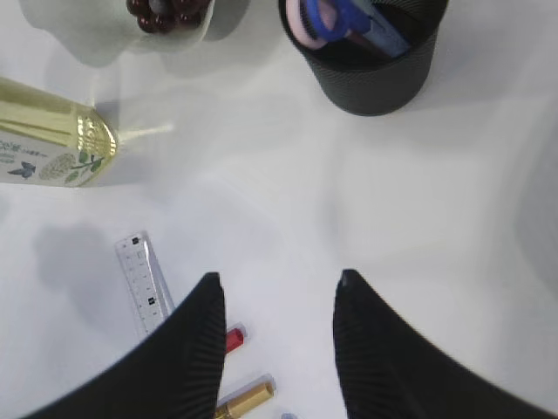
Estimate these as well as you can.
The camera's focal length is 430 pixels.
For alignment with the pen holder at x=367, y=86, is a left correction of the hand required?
No.
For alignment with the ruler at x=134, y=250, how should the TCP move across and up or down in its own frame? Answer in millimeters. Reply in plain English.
To line the gripper up with the ruler at x=134, y=250 in its own frame, it should move 111 mm to the left and 113 mm down.
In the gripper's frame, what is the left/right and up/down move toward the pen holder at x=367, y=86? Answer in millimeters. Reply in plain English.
To center the pen holder at x=367, y=86 on the tool axis, the gripper moves 53 mm to the right and 28 mm up.
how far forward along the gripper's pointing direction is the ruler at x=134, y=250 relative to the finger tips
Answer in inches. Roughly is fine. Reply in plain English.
Depth-wise, along the approach, the ruler at x=134, y=250 lies in front of the fingers by 8 in.
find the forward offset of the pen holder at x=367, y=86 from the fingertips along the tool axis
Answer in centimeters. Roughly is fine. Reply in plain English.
The approach depth from the fingertips to the pen holder at x=367, y=86 is about 14 cm.
